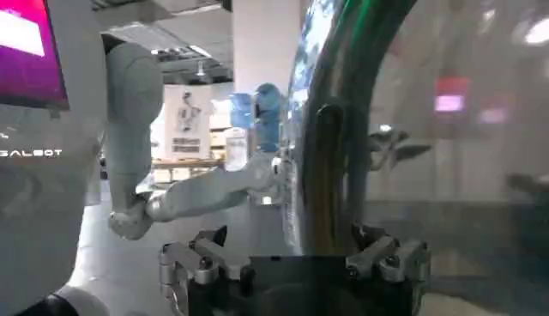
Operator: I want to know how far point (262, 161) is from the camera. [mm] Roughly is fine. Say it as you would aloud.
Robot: five hundred eight millimetres
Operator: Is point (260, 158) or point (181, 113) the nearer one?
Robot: point (260, 158)
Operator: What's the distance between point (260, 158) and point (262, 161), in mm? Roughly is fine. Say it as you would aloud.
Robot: seven millimetres
